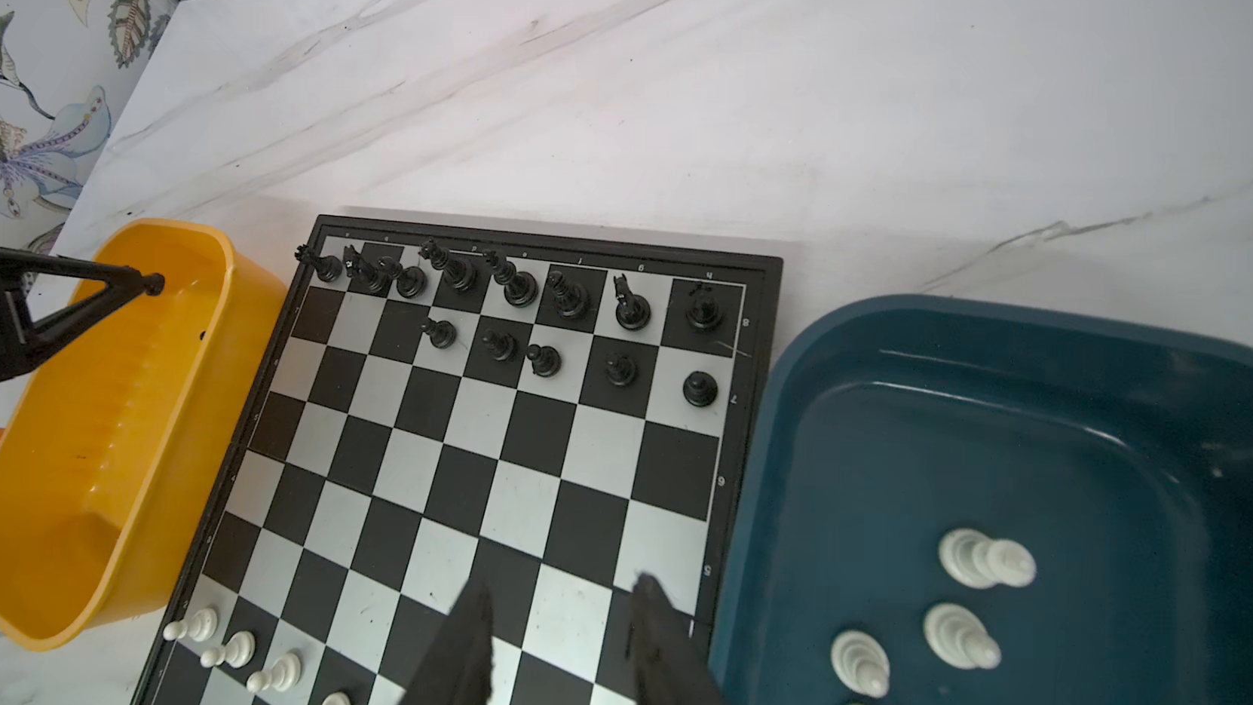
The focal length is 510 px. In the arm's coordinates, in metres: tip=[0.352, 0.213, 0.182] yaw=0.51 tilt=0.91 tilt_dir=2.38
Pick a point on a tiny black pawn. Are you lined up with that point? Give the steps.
Tiny black pawn: at (703, 390)
Spot straight below the gripper: (666, 562)
Error right in the picture ≈ 0.025 m
Error up in the picture ≈ 0.066 m
Picture right, in the arm's axes = (cos(yaw), sin(yaw)) = (cos(0.51), sin(0.51)) = (0.873, 0.488)
Picture up, in the arm's axes = (-sin(yaw), cos(yaw)) = (-0.488, 0.873)
Move = error right × picture right + error up × picture up = 0.025 × (0.873, 0.488) + 0.066 × (-0.488, 0.873) = (-0.010, 0.070) m
Target = tip + move = (0.352, 0.213) + (-0.010, 0.070) = (0.342, 0.283) m
Distance to move = √((-0.010)² + 0.070²) = 0.071 m
Lined up (within 0.02 m)? 0.071 ≥ 0.02, so no
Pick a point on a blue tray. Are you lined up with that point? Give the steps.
Blue tray: at (1099, 440)
Spot straight below the gripper: (666, 562)
Error right in the picture ≈ 0.171 m
Error up in the picture ≈ 0.042 m
Picture right, in the arm's axes = (cos(yaw), sin(yaw)) = (cos(0.51), sin(0.51)) = (0.873, 0.488)
Picture up, in the arm's axes = (-sin(yaw), cos(yaw)) = (-0.488, 0.873)
Move = error right × picture right + error up × picture up = 0.171 × (0.873, 0.488) + 0.042 × (-0.488, 0.873) = (0.129, 0.120) m
Target = tip + move = (0.352, 0.213) + (0.129, 0.120) = (0.481, 0.333) m
Distance to move = √(0.129² + 0.120²) = 0.176 m
Lined up (within 0.02 m)? 0.176 ≥ 0.02, so no
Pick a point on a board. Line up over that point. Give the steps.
Board: at (421, 468)
Spot straight below the gripper: (666, 562)
Error right in the picture ≈ -0.131 m
Error up in the picture ≈ 0.042 m
Picture right, in the arm's axes = (cos(yaw), sin(yaw)) = (cos(0.51), sin(0.51)) = (0.873, 0.488)
Picture up, in the arm's axes = (-sin(yaw), cos(yaw)) = (-0.488, 0.873)
Move = error right × picture right + error up × picture up = -0.131 × (0.873, 0.488) + 0.042 × (-0.488, 0.873) = (-0.135, -0.027) m
Target = tip + move = (0.352, 0.213) + (-0.135, -0.027) = (0.217, 0.186) m
Distance to move = √((-0.135)² + (-0.027)²) = 0.138 m
Lined up before the move (within 0.02 m)? 0.138 ≥ 0.02, so no
